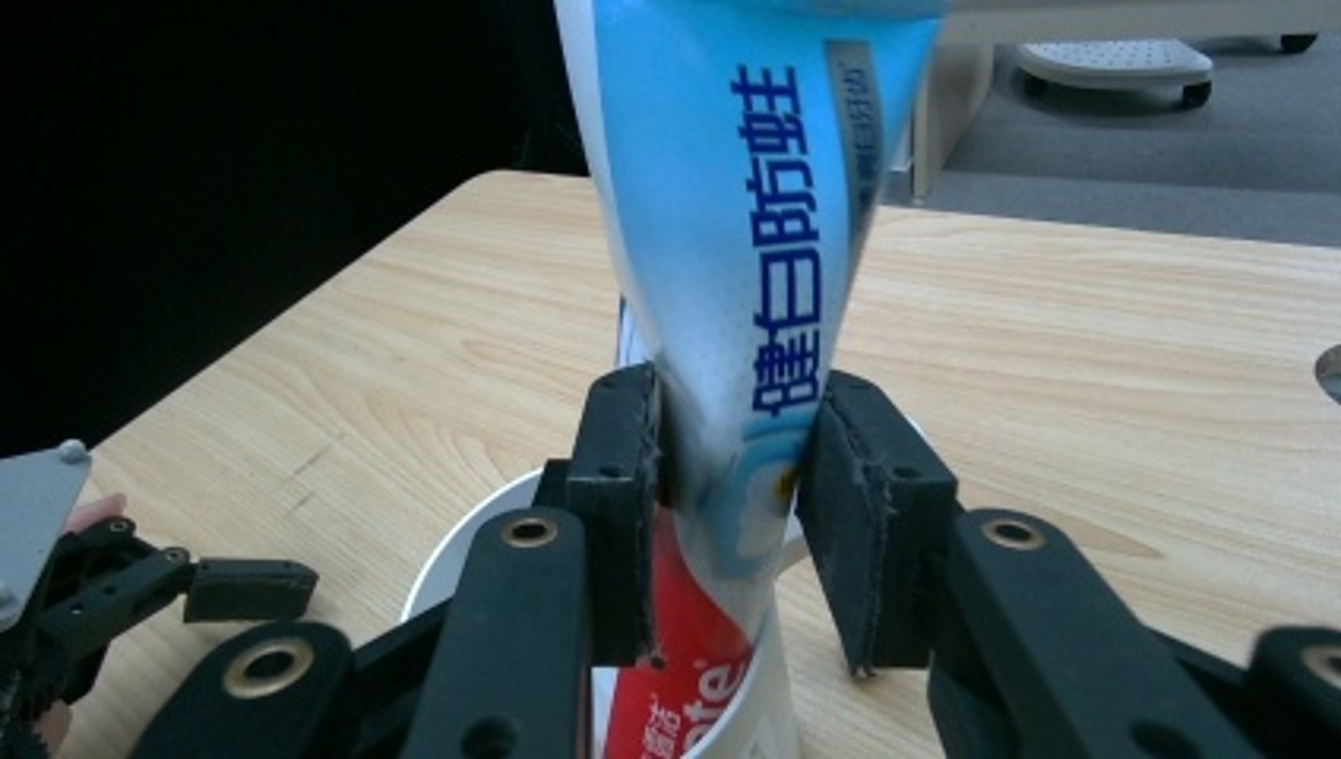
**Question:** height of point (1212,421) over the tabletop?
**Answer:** Relative to the tabletop, the height of point (1212,421) is 0.0 cm.

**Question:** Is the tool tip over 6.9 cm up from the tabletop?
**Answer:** Yes

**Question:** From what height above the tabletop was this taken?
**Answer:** The lens's height over the tabletop is 21.0 cm.

